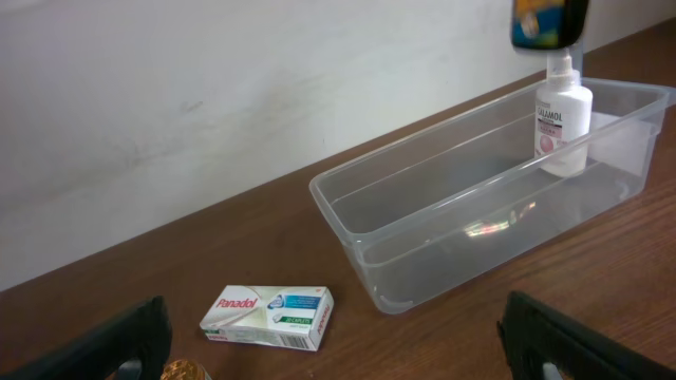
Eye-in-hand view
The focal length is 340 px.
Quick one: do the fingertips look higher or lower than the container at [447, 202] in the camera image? lower
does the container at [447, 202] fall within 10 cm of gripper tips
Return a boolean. false
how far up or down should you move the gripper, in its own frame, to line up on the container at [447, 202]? down 4.7 cm
